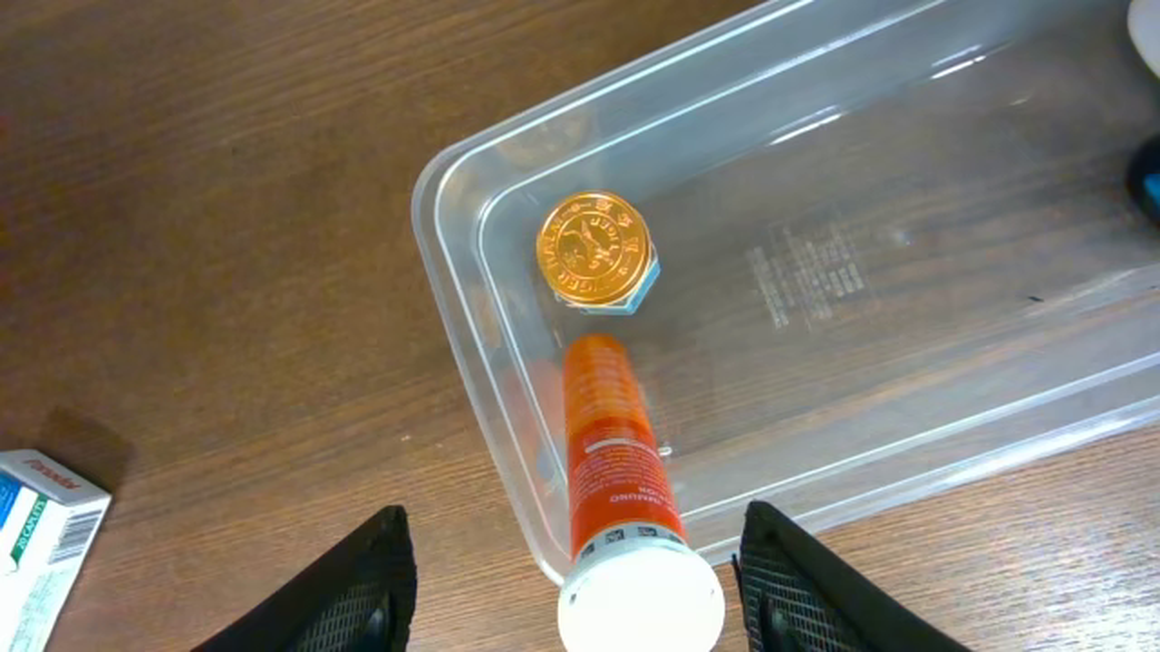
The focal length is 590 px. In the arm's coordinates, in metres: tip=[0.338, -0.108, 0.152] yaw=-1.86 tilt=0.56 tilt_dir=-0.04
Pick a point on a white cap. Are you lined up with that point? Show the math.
White cap: pixel (642, 596)
Where the gripper would land: (606, 485)
Gap right in the image ≈ 0.009 m
Gap up in the image ≈ -0.017 m
Image right, in the arm's axes = (cos(yaw), sin(yaw)) = (cos(-1.86), sin(-1.86)) = (-0.285, -0.958)
Image up, in the arm's axes = (-sin(yaw), cos(yaw)) = (0.958, -0.285)
Move = gap right × image right + gap up × image up = 0.009 × (-0.285, -0.958) + (-0.017) × (0.958, -0.285) = (-0.019, -0.004) m
Goal = tip + move = (0.338, -0.108) + (-0.019, -0.004) = (0.319, -0.112) m
Distance to move = √((-0.019)² + (-0.004)²) = 0.019 m
Lined up (within 0.02 m)? 0.019 < 0.02, so yes
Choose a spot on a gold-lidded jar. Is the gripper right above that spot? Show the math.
Gold-lidded jar: pixel (593, 243)
Where the gripper would land: (606, 485)
Gap right in the image ≈ -0.011 m
Gap up in the image ≈ 0.072 m
Image right, in the arm's axes = (cos(yaw), sin(yaw)) = (cos(-1.86), sin(-1.86)) = (-0.285, -0.958)
Image up, in the arm's axes = (-sin(yaw), cos(yaw)) = (0.958, -0.285)
Move = gap right × image right + gap up × image up = -0.011 × (-0.285, -0.958) + 0.072 × (0.958, -0.285) = (0.072, -0.010) m
Goal = tip + move = (0.338, -0.108) + (0.072, -0.010) = (0.410, -0.118) m
Distance to move = √(0.072² + (-0.010)²) = 0.073 m
Lined up (within 0.02 m)? 0.073 ≥ 0.02, so no
